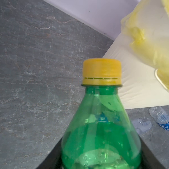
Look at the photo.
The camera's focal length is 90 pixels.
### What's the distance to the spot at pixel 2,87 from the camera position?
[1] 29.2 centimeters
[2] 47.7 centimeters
1

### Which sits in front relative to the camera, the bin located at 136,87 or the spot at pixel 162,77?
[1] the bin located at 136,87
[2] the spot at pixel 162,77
2

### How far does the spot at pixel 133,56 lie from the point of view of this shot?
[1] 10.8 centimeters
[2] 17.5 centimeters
2

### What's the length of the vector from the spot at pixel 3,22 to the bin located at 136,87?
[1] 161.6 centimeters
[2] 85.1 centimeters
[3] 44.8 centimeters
3

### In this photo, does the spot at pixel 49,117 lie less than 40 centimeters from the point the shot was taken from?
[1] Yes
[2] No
1

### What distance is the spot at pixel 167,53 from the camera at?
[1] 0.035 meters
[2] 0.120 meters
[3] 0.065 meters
2

